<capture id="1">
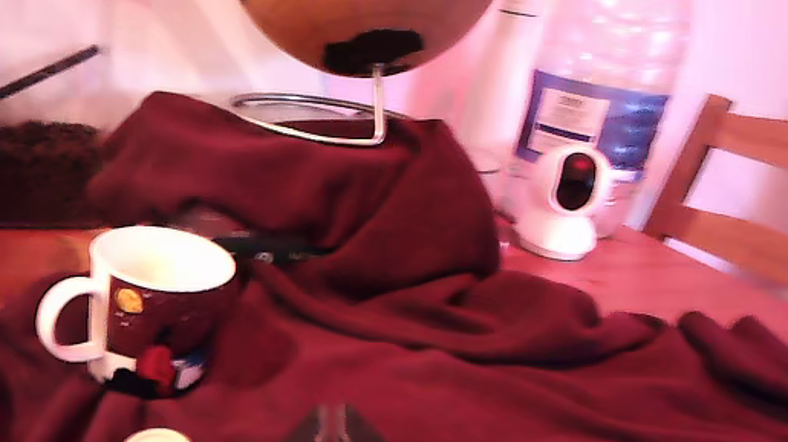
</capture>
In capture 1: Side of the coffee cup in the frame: left.
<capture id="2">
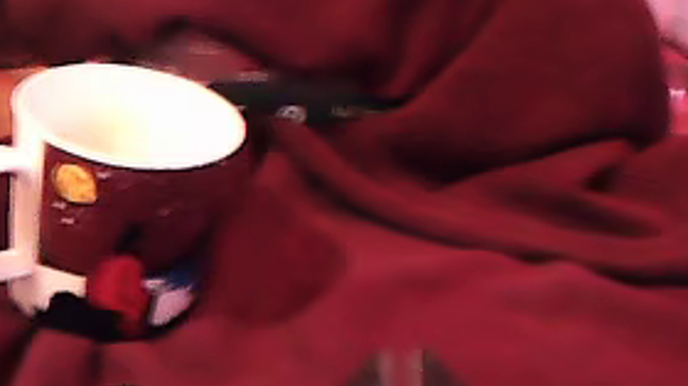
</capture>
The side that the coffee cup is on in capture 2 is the left.
